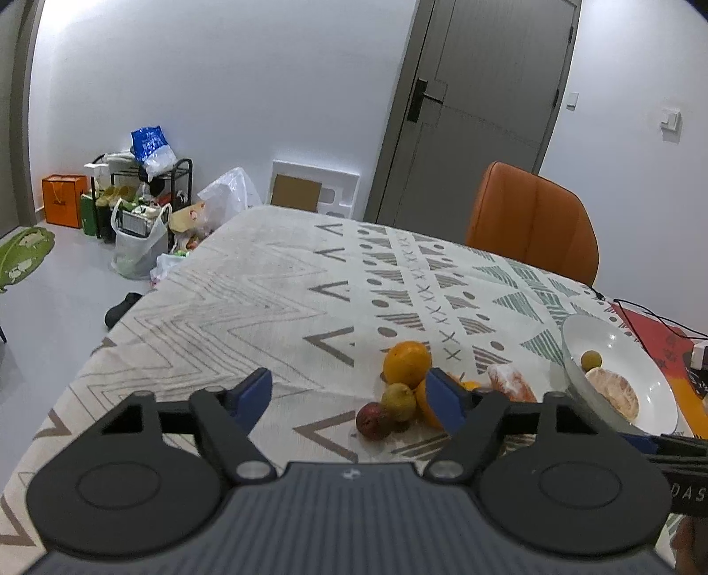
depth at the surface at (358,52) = 128 cm
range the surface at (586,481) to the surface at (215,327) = 26 cm
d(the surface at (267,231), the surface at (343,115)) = 130 cm
